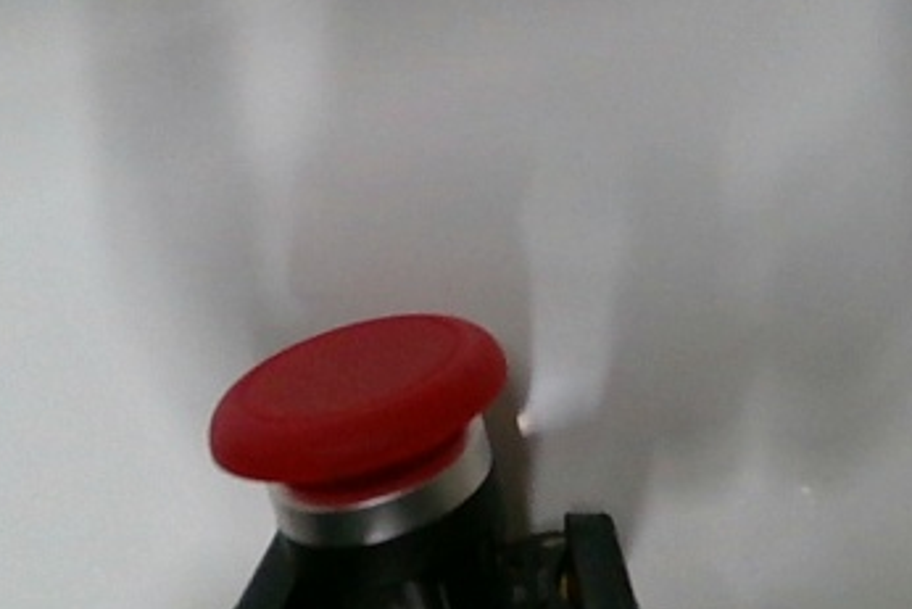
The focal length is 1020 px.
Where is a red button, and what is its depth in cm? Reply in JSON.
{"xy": [357, 409], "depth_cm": 12.9}
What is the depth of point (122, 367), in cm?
16.1
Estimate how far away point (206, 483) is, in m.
0.165
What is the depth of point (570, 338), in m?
0.157
